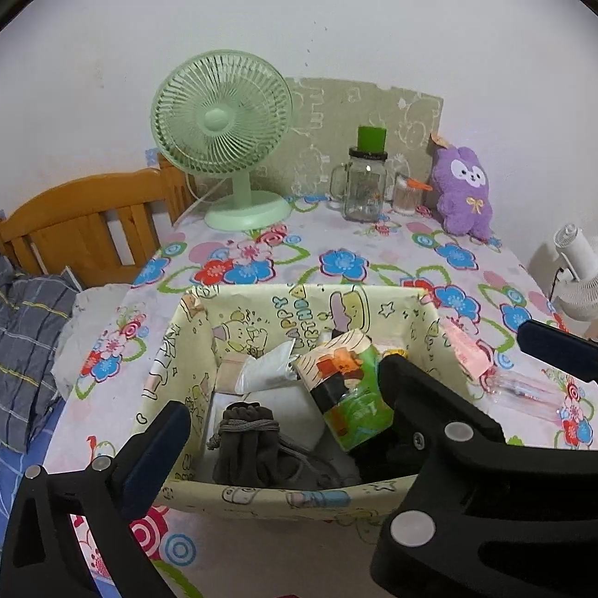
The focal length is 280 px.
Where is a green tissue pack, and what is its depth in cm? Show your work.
Location: (349, 392)
Edge pixels: (326, 341), (380, 433)
Apparent size = √((380 - 326)² + (433 - 341)²) = 107 px
Real size ≈ 7.2 cm
Distance = focal length · real size / apparent size = 280 · 7.2 / 107 = 18.8 cm
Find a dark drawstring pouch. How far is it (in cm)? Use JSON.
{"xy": [248, 438], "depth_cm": 16.3}
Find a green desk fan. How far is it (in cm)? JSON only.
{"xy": [224, 134], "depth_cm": 32.3}
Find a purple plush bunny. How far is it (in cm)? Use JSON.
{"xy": [464, 191], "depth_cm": 46.6}
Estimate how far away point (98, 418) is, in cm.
22.0
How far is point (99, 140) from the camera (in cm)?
45.5
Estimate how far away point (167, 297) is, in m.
0.352
